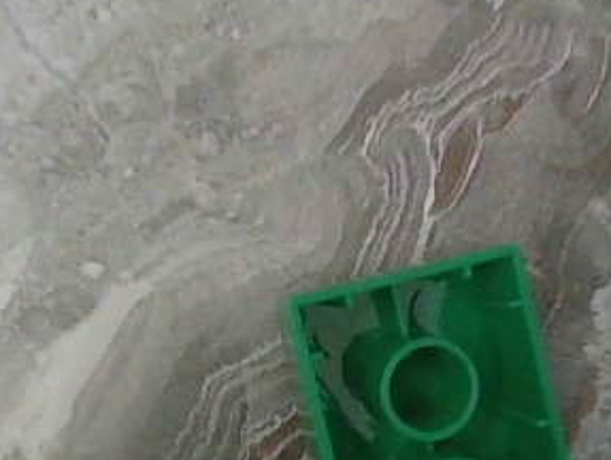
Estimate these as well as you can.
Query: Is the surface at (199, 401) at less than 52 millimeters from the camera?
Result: Nope
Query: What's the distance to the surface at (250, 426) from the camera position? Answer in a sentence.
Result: I'd say 126 millimeters.
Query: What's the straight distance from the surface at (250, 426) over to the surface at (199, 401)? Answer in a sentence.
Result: They're about 8 millimeters apart.
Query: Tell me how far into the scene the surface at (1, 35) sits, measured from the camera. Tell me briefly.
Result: Maybe 125 millimeters.
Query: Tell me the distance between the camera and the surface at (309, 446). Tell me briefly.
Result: 117 millimeters from the camera.
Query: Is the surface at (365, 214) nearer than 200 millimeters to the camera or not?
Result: Yep
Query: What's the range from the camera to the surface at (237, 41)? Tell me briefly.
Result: 129 millimeters or so.
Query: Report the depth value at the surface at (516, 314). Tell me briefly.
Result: Roughly 108 millimeters from the viewpoint.
